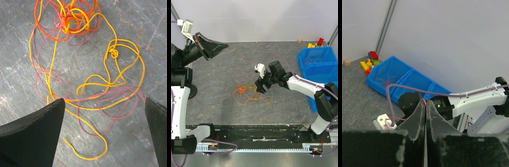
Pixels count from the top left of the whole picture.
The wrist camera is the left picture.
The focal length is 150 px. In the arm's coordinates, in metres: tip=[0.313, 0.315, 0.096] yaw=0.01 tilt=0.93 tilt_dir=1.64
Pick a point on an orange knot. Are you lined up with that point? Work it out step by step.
Orange knot: pixel (70, 17)
Spot straight below the gripper: (109, 97)
Gap right in the picture ≈ -0.059 m
Gap up in the picture ≈ 0.124 m
Picture right, in the arm's axes = (cos(yaw), sin(yaw)) = (cos(0.01), sin(0.01)) = (1.000, 0.010)
Picture up, in the arm's axes = (-sin(yaw), cos(yaw)) = (-0.010, 1.000)
Move = gap right × picture right + gap up × picture up = -0.059 × (1.000, 0.010) + 0.124 × (-0.010, 1.000) = (-0.060, 0.123) m
Target = tip + move = (0.313, 0.315) + (-0.060, 0.123) = (0.253, 0.438) m
Distance to move = √((-0.060)² + 0.123²) = 0.137 m
Lined up (within 0.02 m)? 0.137 ≥ 0.02, so no
